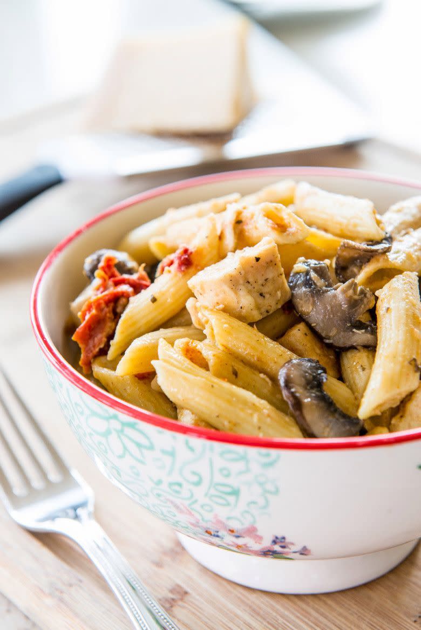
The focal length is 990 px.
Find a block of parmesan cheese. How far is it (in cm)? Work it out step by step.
Position in the image: (177, 82)
Endpoints: (90, 109), (246, 60)
Span in pixels = sqrt((246 - 90)**2 + (109 - 60)**2) = 164 px
Real span ~ 8.9 cm
Depth = focal length * real span / span in pixels = 990 * 8.9 / 164 = 53.7 cm
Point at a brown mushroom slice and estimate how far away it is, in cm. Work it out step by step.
Position in the image: (332, 305)
Endpoints: (292, 267), (374, 345)
Span in pixels = sqrt((374 - 292)**2 + (345 - 267)**2) = 113 px
Real span ~ 3.2 cm
Depth = focal length * real span / span in pixels = 990 * 3.2 / 113 = 28.0 cm
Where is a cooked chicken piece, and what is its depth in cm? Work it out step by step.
Position in the image: (244, 283)
Endpoints: (195, 294), (284, 274)
Span in pixels = sqrt((284 - 195)**2 + (294 - 274)**2) = 91 px
Real span ~ 2.5 cm
Depth = focal length * real span / span in pixels = 990 * 2.5 / 91 = 27.2 cm
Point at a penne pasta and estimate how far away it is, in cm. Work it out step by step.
Position in the image: (263, 353)
Endpoints: (200, 314), (355, 404)
Span in pixels = sqrt((355 - 200)**2 + (404 - 314)**2) = 179 px
Real span ~ 4.9 cm
Depth = focal length * real span / span in pixels = 990 * 4.9 / 179 = 27.1 cm
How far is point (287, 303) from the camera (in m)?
0.292
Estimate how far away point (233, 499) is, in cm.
24.5
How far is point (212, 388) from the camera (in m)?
0.259
